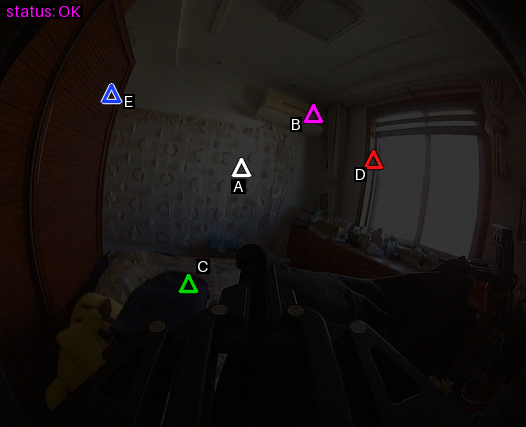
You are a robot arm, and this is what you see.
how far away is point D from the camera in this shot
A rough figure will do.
Roughly 1.9 m.
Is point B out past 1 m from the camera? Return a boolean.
True
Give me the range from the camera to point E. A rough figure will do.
Approximately 0.7 m.
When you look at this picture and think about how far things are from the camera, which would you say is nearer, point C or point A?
Closer: point C
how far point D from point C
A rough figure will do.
~2.2 m
